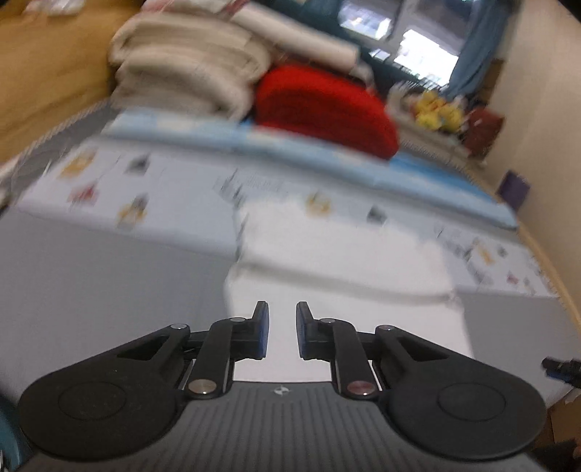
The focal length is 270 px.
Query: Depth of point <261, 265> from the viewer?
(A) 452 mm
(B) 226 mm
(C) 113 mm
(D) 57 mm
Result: (A)
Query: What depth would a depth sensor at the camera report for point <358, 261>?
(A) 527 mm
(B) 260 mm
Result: (A)
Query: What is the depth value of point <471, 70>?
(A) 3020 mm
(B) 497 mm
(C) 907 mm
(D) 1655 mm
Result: (D)
